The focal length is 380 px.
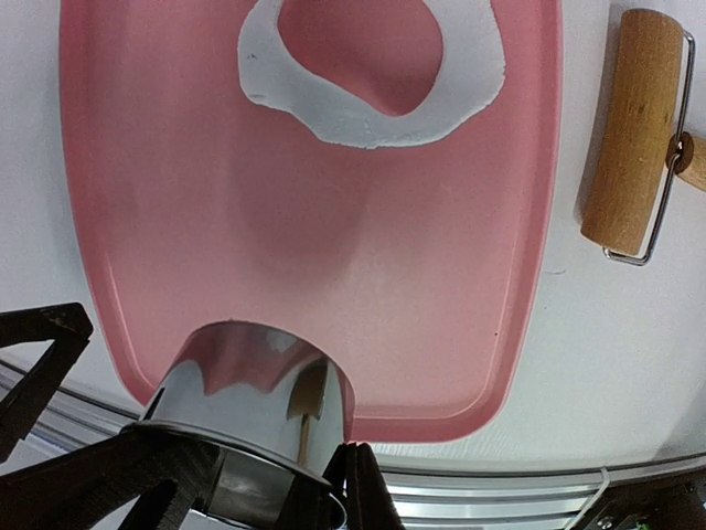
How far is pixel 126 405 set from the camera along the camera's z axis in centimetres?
22.2

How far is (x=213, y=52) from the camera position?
13.6 centimetres

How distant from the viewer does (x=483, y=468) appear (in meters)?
0.222

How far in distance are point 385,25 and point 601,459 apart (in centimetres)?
31.6

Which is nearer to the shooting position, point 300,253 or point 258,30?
point 258,30

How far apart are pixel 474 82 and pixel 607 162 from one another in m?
0.066

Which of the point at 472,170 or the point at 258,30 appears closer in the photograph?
the point at 258,30

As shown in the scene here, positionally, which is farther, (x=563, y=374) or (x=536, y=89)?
(x=563, y=374)

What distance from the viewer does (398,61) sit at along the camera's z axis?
0.134m

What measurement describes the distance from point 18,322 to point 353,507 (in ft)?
0.423

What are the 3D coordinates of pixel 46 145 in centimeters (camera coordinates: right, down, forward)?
(-16.2, -6.6, 15.6)

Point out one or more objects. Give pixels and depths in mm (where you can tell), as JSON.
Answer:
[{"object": "rolling pin", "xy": [638, 133], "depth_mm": 115}, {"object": "metal ring", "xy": [259, 381]}]

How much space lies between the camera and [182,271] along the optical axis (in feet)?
0.577

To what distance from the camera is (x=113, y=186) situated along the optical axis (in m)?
0.161

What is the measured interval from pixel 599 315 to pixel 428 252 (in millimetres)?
106

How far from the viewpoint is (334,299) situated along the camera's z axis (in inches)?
6.91

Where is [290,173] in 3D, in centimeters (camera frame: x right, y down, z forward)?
(-2.3, -3.8, 15.5)

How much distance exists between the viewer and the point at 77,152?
151 millimetres
